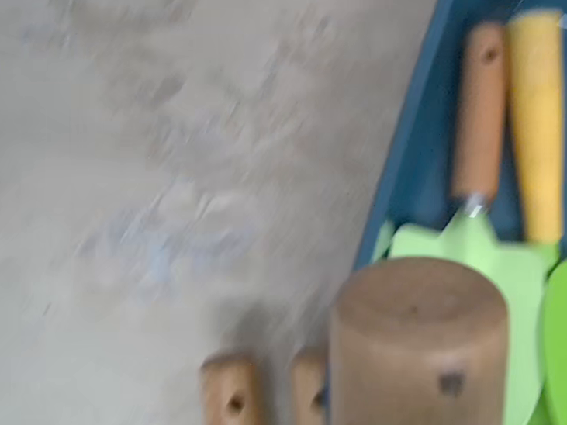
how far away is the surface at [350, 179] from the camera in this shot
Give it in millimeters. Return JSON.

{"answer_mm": 257}

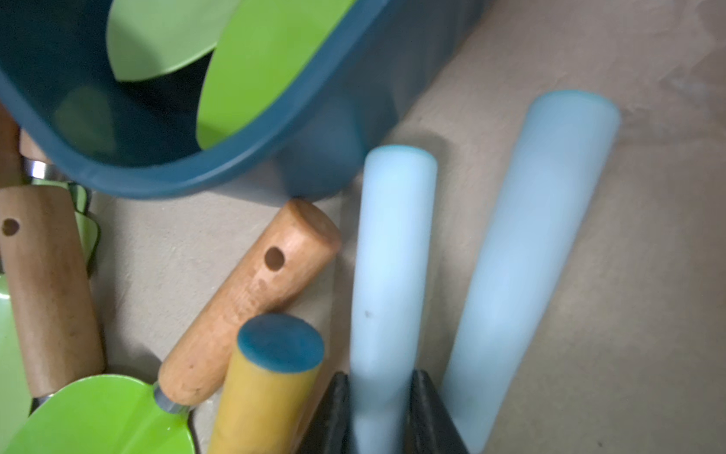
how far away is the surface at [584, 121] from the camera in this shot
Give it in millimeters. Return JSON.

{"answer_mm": 77}

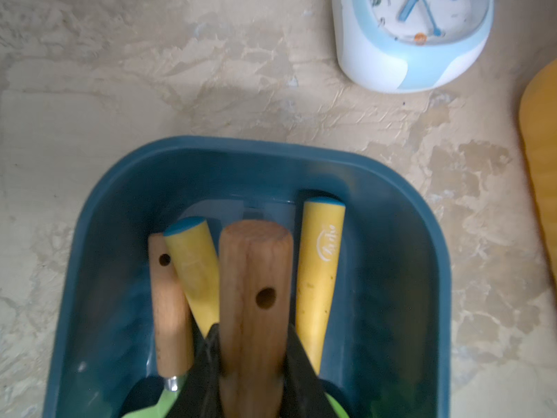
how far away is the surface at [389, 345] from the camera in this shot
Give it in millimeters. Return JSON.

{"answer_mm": 133}

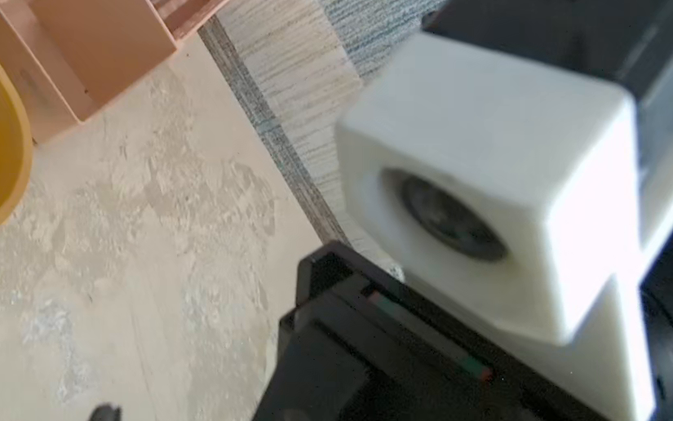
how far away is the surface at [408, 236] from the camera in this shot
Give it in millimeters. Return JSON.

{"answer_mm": 85}

